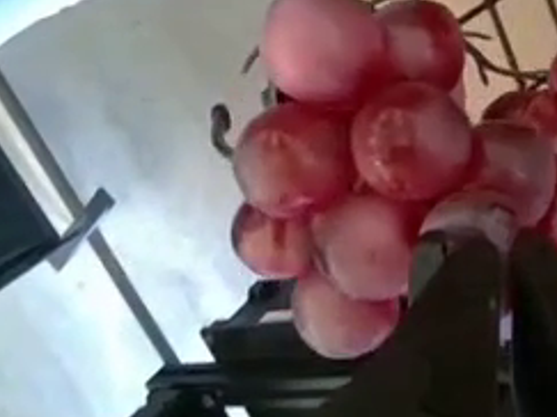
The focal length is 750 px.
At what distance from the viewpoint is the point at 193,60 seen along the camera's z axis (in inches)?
54.00

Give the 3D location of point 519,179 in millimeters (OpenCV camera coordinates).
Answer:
(40, -5, 118)

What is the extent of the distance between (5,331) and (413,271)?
2345 millimetres

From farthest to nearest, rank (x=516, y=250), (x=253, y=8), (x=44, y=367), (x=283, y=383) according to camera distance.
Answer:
(x=44, y=367), (x=253, y=8), (x=283, y=383), (x=516, y=250)

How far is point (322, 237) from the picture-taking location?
0.410ft

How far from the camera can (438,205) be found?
114 millimetres

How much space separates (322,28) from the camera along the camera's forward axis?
0.388ft

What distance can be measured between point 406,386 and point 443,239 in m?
0.042

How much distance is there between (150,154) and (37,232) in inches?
13.14

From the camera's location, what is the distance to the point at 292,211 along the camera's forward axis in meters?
0.127

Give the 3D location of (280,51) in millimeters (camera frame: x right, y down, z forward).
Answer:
(1, -26, 121)

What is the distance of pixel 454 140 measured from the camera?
115mm

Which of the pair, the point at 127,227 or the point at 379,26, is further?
the point at 127,227

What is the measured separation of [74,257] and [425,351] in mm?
1907

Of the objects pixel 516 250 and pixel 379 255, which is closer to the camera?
pixel 516 250

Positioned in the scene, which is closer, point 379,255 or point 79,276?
point 379,255

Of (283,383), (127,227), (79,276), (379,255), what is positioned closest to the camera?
(379,255)

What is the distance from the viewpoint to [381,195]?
0.120 m

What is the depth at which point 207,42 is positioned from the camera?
1.329 metres

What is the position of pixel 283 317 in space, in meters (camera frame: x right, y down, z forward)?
(0.005, 0.062, 0.445)

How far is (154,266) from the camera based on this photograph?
1.788m

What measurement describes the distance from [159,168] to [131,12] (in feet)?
1.105

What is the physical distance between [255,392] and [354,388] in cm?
38.4
